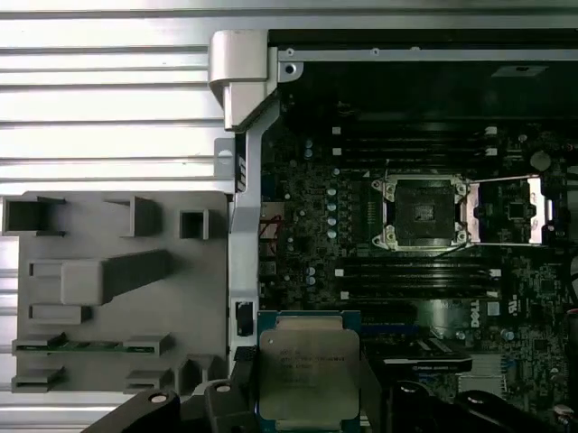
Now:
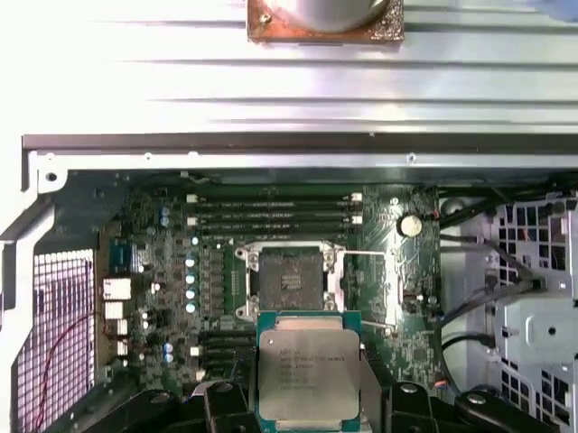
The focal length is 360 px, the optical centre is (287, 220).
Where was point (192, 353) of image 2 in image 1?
[337, 274]
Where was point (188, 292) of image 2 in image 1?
[329, 220]
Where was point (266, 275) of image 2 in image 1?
[401, 206]
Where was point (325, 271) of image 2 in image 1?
[457, 202]
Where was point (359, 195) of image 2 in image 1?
[494, 128]
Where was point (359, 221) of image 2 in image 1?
[495, 153]
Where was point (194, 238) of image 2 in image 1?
[336, 169]
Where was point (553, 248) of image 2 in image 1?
out of view
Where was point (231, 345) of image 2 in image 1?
[367, 270]
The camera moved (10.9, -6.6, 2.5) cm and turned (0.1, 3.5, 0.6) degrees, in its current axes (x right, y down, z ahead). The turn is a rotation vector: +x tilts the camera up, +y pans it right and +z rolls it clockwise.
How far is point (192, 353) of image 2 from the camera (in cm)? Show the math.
Same point in image 1: (337, 274)
Lens distortion: small
With the camera's turn undone = (337, 274) rotated by (-0.1, -3.5, -0.6) degrees = (315, 274)
Disparity in x = 315 - 192 = 123 px
Pixels from centre = 315 - 287 = 28 px
Depth = (focal length * move right - pixels from centre * move ahead) / disparity = (360 * 10.9 - 28 * 2.5) / 123 = (3924 - 70) / 123 = 3854 / 123 = 31.3 cm
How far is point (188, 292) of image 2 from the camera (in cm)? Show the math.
Same point in image 1: (329, 220)
Lens distortion: small
With the camera's turn undone = (329, 220) rotated by (-0.1, -3.5, -0.6) degrees = (307, 220)
Disparity in x = 307 - 188 = 119 px
Pixels from centre = 307 - 287 = 20 px
Depth = (focal length * move right - pixels from centre * move ahead) / disparity = (360 * 10.9 - 20 * 2.5) / 119 = (3924 - 50) / 119 = 3874 / 119 = 32.6 cm
